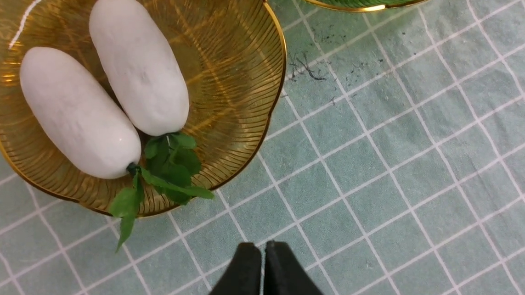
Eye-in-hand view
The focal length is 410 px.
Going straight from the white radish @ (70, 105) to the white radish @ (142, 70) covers 61 millimetres.
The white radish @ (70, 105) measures 56 millimetres across.
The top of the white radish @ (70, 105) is 56 millimetres above the table.
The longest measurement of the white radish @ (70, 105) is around 123 millimetres.
